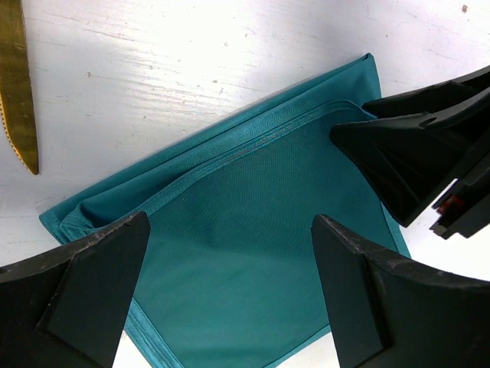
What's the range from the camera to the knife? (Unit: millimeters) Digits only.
151
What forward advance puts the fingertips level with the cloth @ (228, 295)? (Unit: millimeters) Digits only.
5
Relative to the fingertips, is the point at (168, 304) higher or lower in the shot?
Lower.
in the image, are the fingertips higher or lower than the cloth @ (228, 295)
Higher.
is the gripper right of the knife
Yes.
